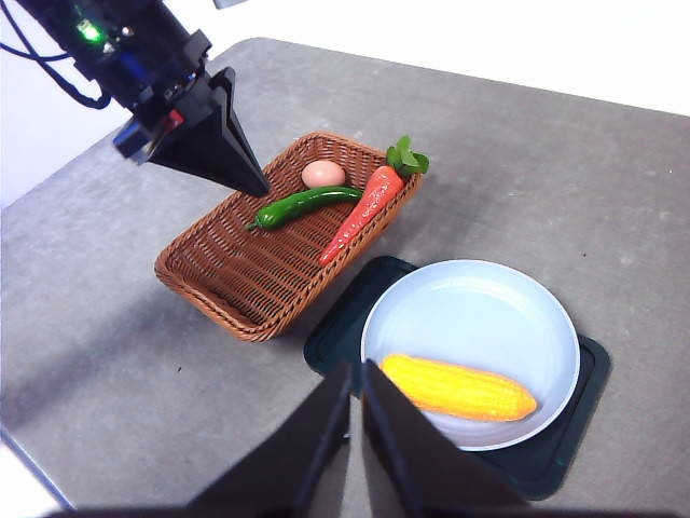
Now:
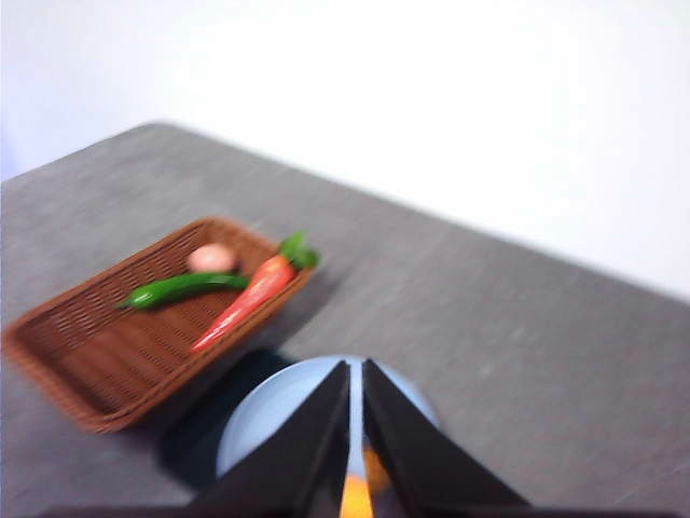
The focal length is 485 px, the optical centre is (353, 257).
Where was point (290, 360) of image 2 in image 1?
[412, 266]
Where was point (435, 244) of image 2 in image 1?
[557, 126]
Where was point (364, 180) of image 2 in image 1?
[470, 65]
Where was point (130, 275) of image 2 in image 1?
[254, 197]
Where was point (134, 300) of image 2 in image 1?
[260, 221]
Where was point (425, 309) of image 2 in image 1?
[551, 200]
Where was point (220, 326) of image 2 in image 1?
[341, 239]
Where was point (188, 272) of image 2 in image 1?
[303, 188]
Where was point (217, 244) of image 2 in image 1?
[326, 157]
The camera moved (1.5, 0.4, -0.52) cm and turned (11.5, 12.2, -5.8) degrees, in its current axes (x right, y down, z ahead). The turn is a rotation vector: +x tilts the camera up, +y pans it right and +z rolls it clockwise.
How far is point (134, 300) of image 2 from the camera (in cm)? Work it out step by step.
In image 1: (260, 221)
Lens distortion: small
Corrected for the turn = (260, 221) rotated by (-11.5, -12.2, 5.8) degrees = (145, 304)
Parallax in x = 145 - 134 = 11 px
Pixels from centre = 145 - 353 = -208 px
Depth = (focal length * move right - pixels from centre * move ahead) / parallax = (485 * 1.5 - (-208) * (-0.52)) / 11 = (727.5 - 108.16) / 11 = 619.34 / 11 = 56.3 cm
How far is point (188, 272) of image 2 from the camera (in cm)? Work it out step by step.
In image 1: (303, 188)
Lens distortion: small
Corrected for the turn = (303, 188) rotated by (-11.5, -12.2, 5.8) degrees = (198, 275)
Parallax in x = 198 - 188 = 10 px
Pixels from centre = 198 - 353 = -155 px
Depth = (focal length * move right - pixels from centre * move ahead) / parallax = (485 * 1.5 - (-155) * (-0.52)) / 10 = (727.5 - 80.6) / 10 = 646.9 / 10 = 64.7 cm
